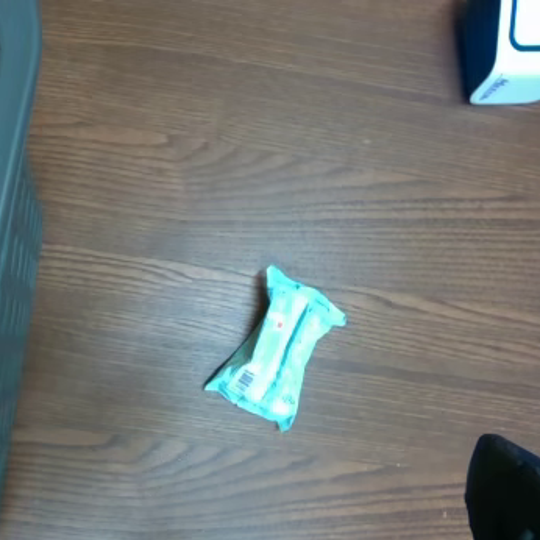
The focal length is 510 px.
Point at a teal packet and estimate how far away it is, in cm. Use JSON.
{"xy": [259, 376], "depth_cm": 44.2}
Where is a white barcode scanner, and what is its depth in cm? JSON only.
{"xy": [523, 33], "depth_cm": 46.7}
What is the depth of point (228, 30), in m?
0.512
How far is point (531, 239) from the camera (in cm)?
51.6
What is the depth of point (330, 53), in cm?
52.0
